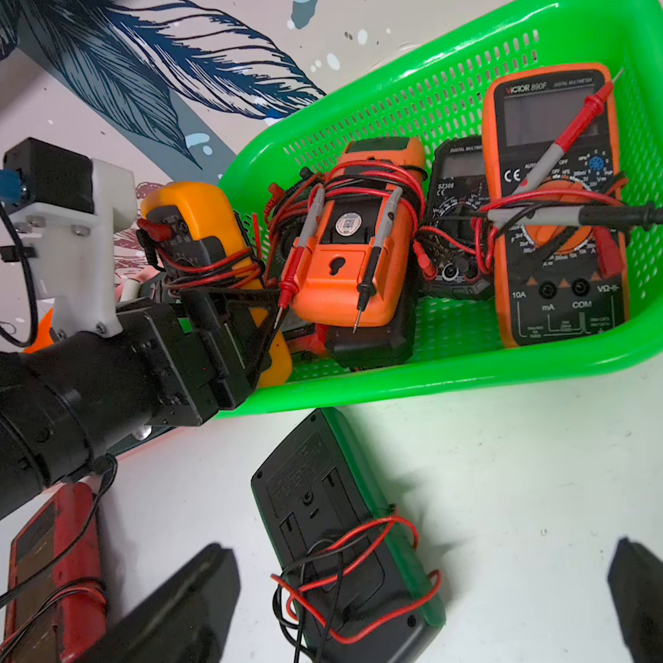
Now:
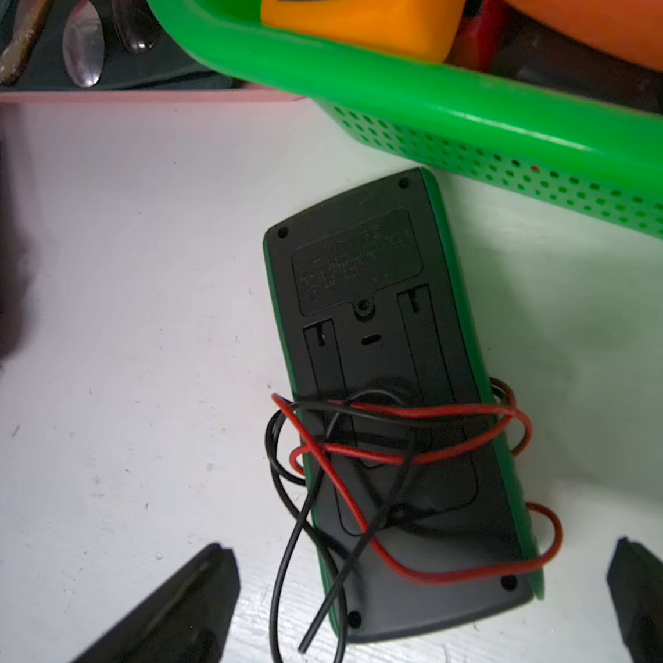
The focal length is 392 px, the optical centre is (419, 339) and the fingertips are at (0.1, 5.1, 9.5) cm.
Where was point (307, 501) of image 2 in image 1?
[299, 631]
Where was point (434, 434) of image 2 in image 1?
[353, 550]
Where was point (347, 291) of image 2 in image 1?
[297, 492]
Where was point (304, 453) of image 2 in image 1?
[292, 601]
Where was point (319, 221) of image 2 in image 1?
[276, 459]
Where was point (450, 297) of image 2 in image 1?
[347, 469]
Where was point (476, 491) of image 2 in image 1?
[384, 575]
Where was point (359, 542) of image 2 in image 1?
[322, 634]
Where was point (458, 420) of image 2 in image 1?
[363, 534]
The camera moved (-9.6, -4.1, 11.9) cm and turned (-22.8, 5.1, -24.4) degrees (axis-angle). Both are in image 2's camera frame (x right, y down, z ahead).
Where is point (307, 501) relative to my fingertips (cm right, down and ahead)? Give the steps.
Match in image 1: (299, 631)
Lens distortion: small, but non-square pixels can throw off triangulation
Depth: about 14.9 cm
Right of the camera: about -4.3 cm
Down from the camera: about 5.8 cm
Offset = (right, down, depth) - fingertips = (-4.3, 5.8, 14.9) - (0.1, 5.1, 9.5) = (-4.4, 0.7, 5.4) cm
Between the fingers? no
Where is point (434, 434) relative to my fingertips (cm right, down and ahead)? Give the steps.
Match in image 1: (353, 550)
Lens distortion: small
Without the rotation = (353, 550) rotated by (22.8, -5.1, 24.4) degrees = (282, 336)
Shift in x = 282 - 434 = -152 px
Pixels from centre = 282 - 419 = -137 px
Depth = (focal length * move right - pixels from centre * move ahead) / shift = (392 * (-9.6) - (-137) * 11.9) / (-152) = (-3763.2 - (-1630.3)) / (-152) = -2132.9 / (-152) = 14.0 cm
Right of the camera: about 0.5 cm
Down from the camera: about 3.2 cm
Offset = (right, down, depth) - fingertips = (0.5, 3.2, 14.0) - (0.1, 5.1, 9.5) = (0.4, -1.9, 4.5) cm
Between the fingers? no
